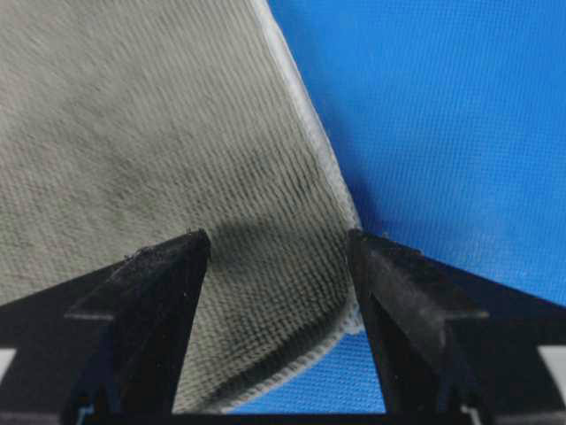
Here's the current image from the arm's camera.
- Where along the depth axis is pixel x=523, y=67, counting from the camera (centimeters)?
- Depth: 15.3 centimeters.
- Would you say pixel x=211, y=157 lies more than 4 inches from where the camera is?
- yes
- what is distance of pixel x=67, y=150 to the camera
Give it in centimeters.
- It's 16.4 centimeters away.
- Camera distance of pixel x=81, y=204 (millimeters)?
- It's roughly 162 millimeters from the lens.
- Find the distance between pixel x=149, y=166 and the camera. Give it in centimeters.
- The camera is 16.1 centimeters from pixel x=149, y=166.
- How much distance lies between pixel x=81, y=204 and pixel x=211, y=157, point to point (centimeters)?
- About 3.9 centimeters, straight-line.
